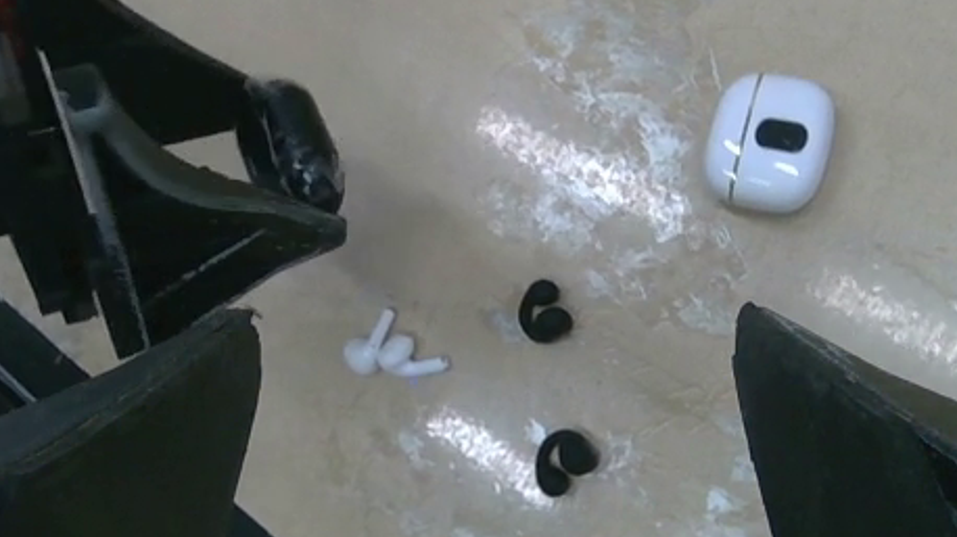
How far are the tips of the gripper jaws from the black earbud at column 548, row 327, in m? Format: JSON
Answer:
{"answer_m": 0.192}
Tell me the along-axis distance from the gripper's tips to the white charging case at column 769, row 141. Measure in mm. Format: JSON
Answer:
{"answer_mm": 139}
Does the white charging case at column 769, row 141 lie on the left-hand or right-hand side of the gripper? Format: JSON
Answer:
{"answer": "right"}
